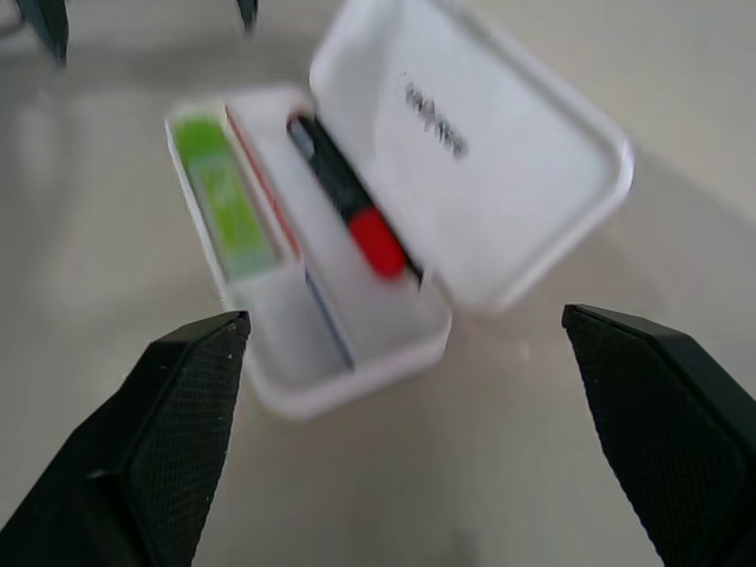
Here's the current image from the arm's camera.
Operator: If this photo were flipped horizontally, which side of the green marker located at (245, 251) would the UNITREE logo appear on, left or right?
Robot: left
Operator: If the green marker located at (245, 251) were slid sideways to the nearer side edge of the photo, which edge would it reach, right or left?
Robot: left
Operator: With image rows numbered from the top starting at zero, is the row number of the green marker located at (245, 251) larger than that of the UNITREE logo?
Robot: yes
